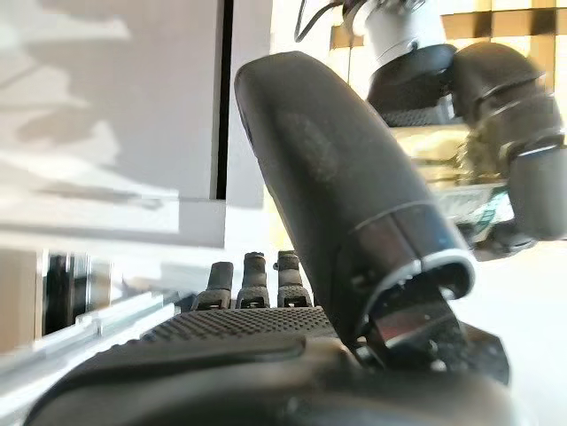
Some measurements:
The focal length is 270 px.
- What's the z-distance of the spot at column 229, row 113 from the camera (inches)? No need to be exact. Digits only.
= 11
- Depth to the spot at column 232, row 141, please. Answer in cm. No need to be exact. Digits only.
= 28
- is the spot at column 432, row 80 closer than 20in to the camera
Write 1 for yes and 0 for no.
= 1
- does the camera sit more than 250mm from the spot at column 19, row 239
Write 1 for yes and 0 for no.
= 1
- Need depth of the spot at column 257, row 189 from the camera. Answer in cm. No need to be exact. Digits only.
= 28
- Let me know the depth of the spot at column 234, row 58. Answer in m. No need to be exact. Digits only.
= 0.28
